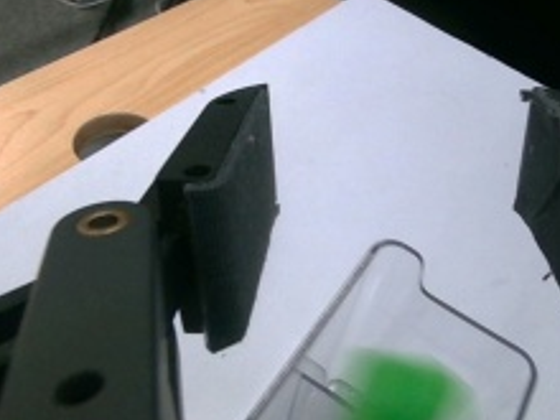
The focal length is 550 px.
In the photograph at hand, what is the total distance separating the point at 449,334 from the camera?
18.8 cm

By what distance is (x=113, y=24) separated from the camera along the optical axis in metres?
1.44

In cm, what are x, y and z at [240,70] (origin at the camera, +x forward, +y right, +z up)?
(37.5, -2.5, 9.4)

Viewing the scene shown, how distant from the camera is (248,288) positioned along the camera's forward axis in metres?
0.10

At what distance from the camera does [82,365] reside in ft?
0.19

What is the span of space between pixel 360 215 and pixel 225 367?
0.365 feet

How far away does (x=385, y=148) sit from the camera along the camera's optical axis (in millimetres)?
342

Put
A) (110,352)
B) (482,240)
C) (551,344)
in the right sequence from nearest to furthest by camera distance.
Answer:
(110,352)
(551,344)
(482,240)

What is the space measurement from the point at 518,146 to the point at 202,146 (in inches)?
12.52

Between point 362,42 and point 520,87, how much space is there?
127mm

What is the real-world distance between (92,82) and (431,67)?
0.24 meters

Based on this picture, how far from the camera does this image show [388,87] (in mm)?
381

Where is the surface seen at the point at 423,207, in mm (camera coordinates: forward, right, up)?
(314, 84, 2)

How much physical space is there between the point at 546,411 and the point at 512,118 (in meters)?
0.21

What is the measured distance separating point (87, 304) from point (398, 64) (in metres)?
0.37

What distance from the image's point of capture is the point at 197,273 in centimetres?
8.9

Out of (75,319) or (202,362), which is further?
(202,362)

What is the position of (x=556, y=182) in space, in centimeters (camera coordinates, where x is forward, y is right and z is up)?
(9.6, 5.1, 0.5)

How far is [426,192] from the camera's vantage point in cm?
32.3

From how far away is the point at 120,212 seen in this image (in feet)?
0.27

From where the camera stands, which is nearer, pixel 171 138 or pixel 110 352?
pixel 110 352

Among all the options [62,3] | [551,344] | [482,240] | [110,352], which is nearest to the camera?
[110,352]
